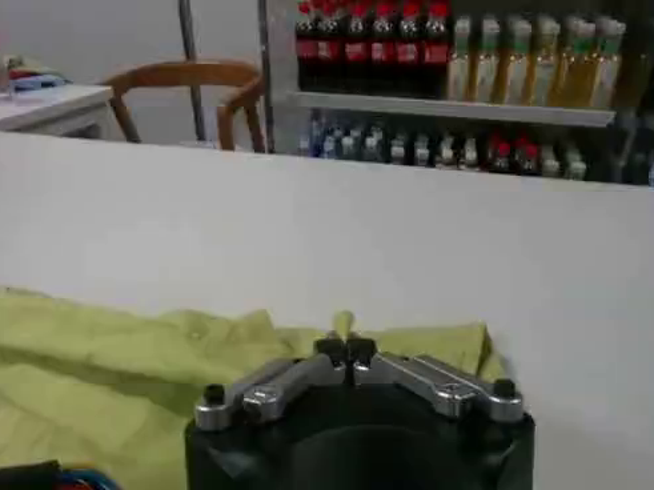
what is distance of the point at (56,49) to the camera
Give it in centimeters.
213.4 centimeters.
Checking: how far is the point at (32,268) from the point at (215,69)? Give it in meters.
1.461 meters.
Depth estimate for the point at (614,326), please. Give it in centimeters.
30.9 centimeters.
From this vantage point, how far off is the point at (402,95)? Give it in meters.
1.236 meters.
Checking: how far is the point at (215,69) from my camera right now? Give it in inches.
65.7 inches.
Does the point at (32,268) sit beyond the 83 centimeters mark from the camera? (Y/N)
N.
